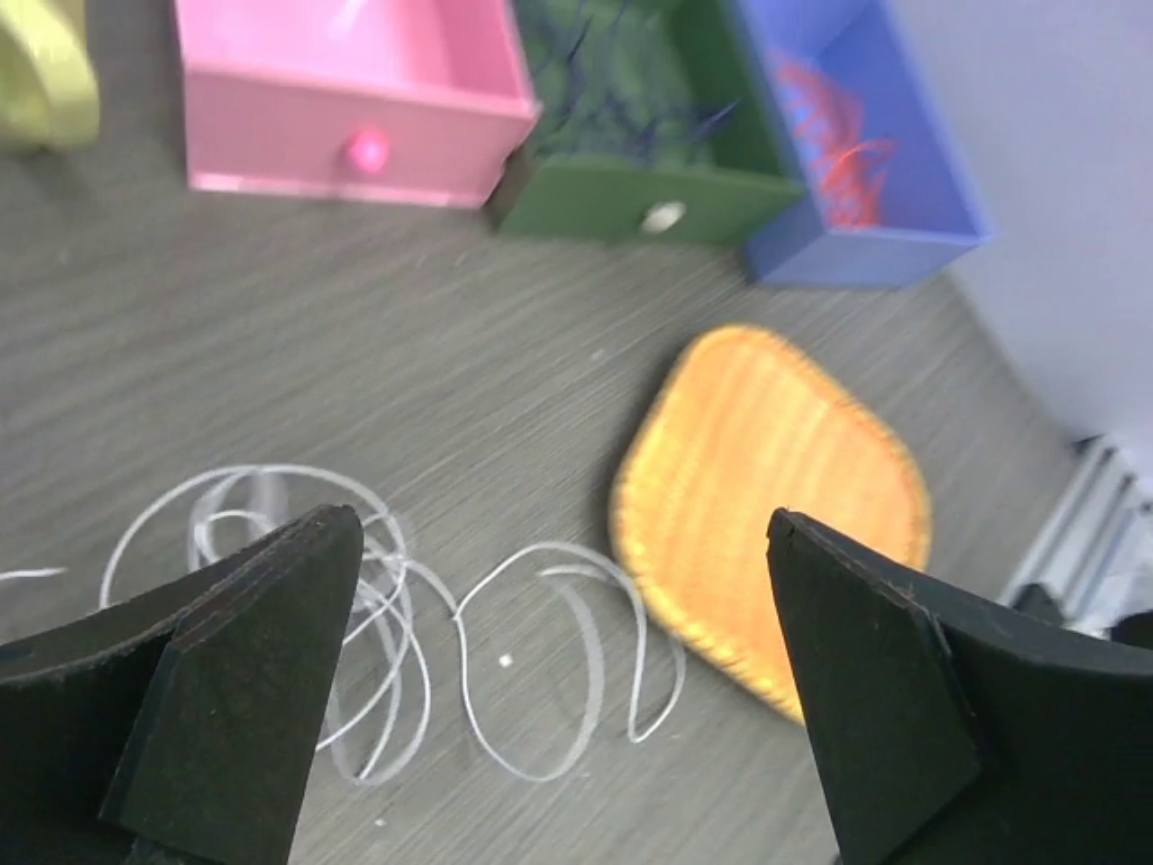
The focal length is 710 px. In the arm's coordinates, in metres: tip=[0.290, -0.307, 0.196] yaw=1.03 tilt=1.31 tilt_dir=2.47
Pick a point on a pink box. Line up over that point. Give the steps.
Pink box: at (379, 100)
Where the gripper would land: (378, 632)
Gap right in the image ~ -0.039 m
Gap up in the image ~ 0.209 m
Image right, in the arm's axes = (cos(yaw), sin(yaw)) = (cos(1.03), sin(1.03)) = (0.515, 0.857)
Image up, in the arm's axes = (-sin(yaw), cos(yaw)) = (-0.857, 0.515)
Move = gap right * image right + gap up * image up = -0.039 * (0.515, 0.857) + 0.209 * (-0.857, 0.515) = (-0.199, 0.074) m
Target = tip + move = (0.290, -0.307) + (-0.199, 0.074) = (0.091, -0.233) m
Distance to move = sqrt((-0.199)**2 + 0.074**2) = 0.212 m
Lined up before the move (within 0.02 m)? 0.212 >= 0.02, so no
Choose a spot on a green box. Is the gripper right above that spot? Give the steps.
Green box: at (566, 188)
Where the gripper would land: (378, 632)
Gap right in the image ~ 0.060 m
Gap up in the image ~ 0.217 m
Image right, in the arm's axes = (cos(yaw), sin(yaw)) = (cos(1.03), sin(1.03)) = (0.515, 0.857)
Image up, in the arm's axes = (-sin(yaw), cos(yaw)) = (-0.857, 0.515)
Move = gap right * image right + gap up * image up = 0.060 * (0.515, 0.857) + 0.217 * (-0.857, 0.515) = (-0.155, 0.163) m
Target = tip + move = (0.290, -0.307) + (-0.155, 0.163) = (0.135, -0.144) m
Distance to move = sqrt((-0.155)**2 + 0.163**2) = 0.225 m
Lined up (within 0.02 m)? 0.225 >= 0.02, so no
